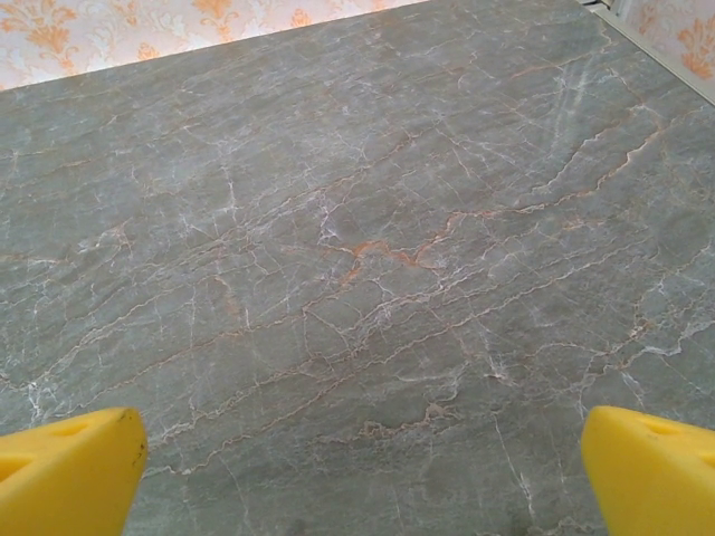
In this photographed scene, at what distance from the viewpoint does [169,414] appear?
16.8 cm

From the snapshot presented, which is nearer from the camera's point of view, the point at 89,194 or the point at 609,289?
the point at 609,289

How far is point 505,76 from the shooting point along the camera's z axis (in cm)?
28.6

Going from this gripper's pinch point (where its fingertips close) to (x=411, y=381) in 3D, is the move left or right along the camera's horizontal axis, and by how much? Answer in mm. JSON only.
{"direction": "right", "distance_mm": 18}

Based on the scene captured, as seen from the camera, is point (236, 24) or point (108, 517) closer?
point (108, 517)

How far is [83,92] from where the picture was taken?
0.348m

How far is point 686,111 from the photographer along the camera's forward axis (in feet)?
0.792

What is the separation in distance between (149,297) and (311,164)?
113 millimetres

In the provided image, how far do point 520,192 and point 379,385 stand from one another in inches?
4.80

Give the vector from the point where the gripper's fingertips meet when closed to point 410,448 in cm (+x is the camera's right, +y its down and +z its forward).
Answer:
(1.6, 2.8, 5.6)

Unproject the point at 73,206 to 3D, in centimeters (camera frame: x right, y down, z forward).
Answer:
(-17.2, -3.5, 25.7)

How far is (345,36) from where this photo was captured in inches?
13.79

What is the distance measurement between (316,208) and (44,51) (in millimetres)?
332

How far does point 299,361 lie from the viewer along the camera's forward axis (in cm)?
17.5

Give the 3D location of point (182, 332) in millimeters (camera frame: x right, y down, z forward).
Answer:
(-79, 30, 191)

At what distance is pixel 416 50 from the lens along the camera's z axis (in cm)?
32.1

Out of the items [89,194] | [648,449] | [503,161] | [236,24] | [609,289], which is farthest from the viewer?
[236,24]

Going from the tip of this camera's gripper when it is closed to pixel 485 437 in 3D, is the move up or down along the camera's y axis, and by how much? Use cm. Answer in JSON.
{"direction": "down", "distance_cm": 2.4}

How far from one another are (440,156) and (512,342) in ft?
0.385

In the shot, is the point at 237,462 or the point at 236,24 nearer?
the point at 237,462

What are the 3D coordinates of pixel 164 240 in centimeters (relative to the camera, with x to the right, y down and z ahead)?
(-10.4, -1.2, 22.9)

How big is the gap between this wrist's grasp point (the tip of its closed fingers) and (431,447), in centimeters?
6.7

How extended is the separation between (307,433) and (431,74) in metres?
0.248

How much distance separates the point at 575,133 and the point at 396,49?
0.506 feet

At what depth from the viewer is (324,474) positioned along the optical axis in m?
0.148

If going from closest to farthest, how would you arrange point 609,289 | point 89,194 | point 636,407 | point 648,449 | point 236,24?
point 648,449
point 636,407
point 609,289
point 89,194
point 236,24

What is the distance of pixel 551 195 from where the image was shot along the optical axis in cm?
21.4
